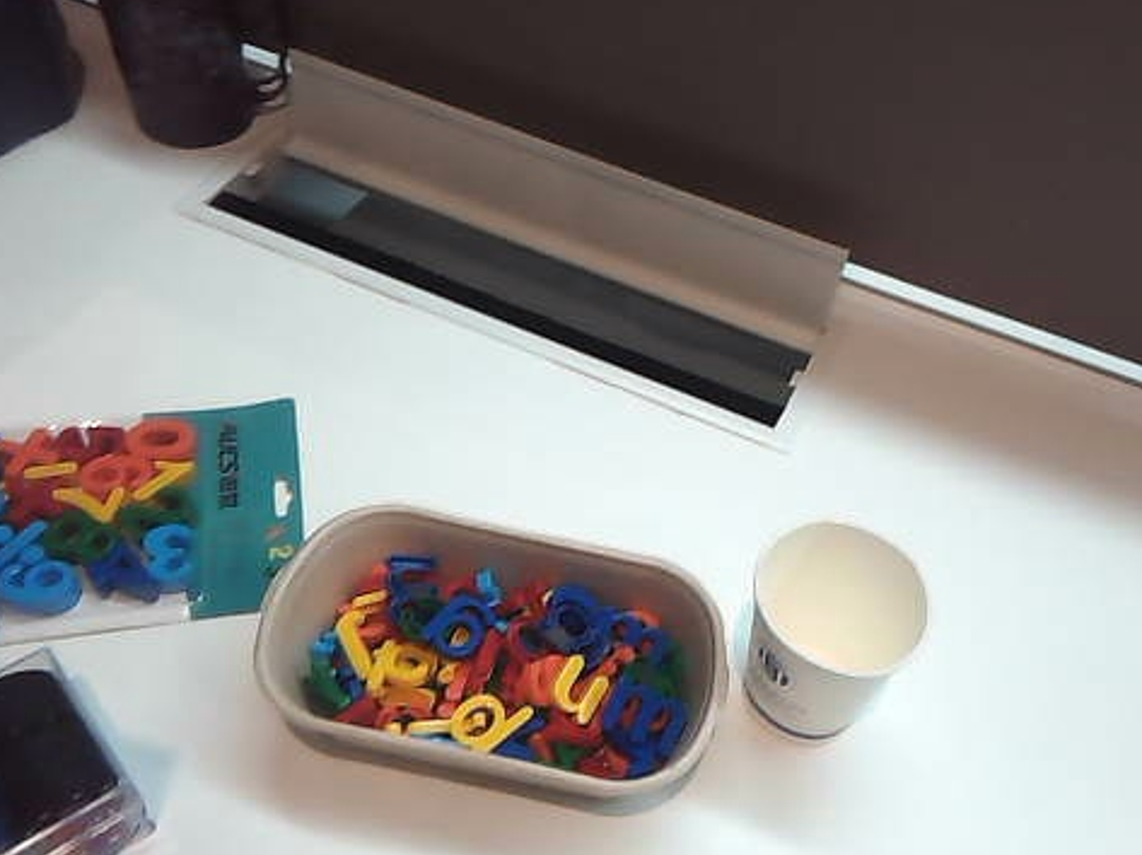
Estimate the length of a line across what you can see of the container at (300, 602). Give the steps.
True size ≈ 19.0 cm
Edges: (265, 606), (720, 705)
Size in pixels = √((720 − 265)² + (705 − 606)²) = 466 px
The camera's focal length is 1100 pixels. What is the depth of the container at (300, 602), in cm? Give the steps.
Distance = focal length × true size / size in pixels = 1100 × 19.0 / 466 = 44.8 cm
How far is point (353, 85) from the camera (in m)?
0.678
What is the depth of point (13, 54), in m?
0.645
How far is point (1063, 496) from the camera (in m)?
0.602
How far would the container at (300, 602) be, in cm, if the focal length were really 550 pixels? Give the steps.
Distance = focal length × true size / size in pixels = 550 × 19.0 / 466 = 22.4 cm
